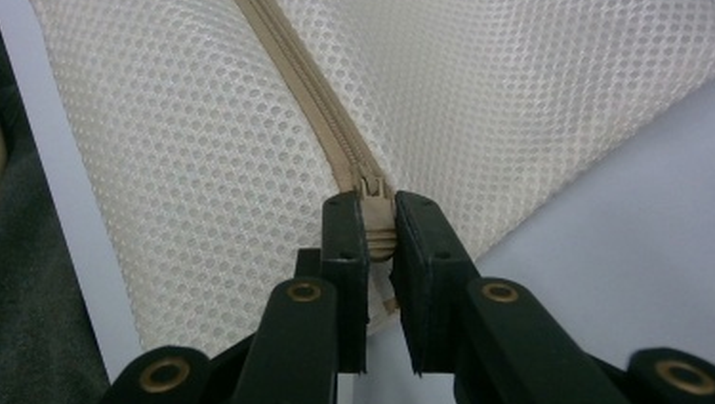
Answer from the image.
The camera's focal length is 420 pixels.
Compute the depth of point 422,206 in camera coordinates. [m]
Looks like 0.093 m.
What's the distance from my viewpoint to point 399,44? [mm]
144 mm.
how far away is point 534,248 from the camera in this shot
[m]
0.135 m.
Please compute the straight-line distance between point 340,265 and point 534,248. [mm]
Estimated: 86 mm.
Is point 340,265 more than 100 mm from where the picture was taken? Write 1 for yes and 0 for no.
0
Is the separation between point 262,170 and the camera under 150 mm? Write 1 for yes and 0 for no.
1
